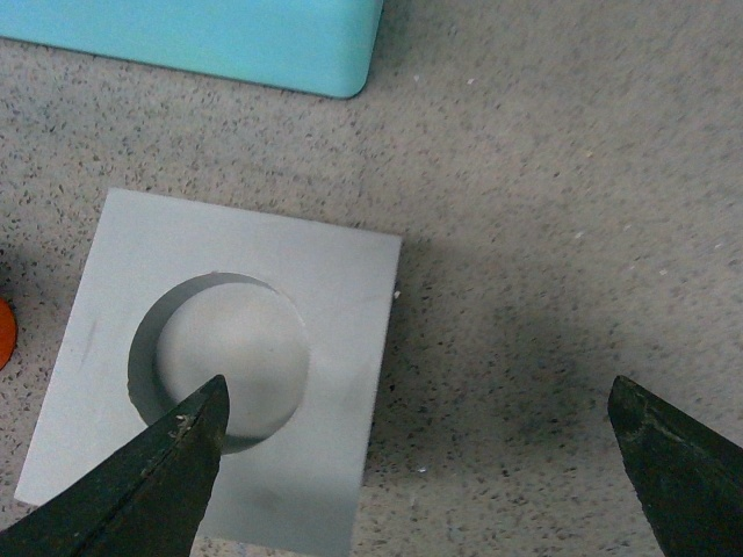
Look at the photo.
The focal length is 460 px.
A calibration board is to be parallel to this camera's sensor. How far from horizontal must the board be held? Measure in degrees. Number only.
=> 12
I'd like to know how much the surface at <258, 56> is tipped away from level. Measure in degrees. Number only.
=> 84
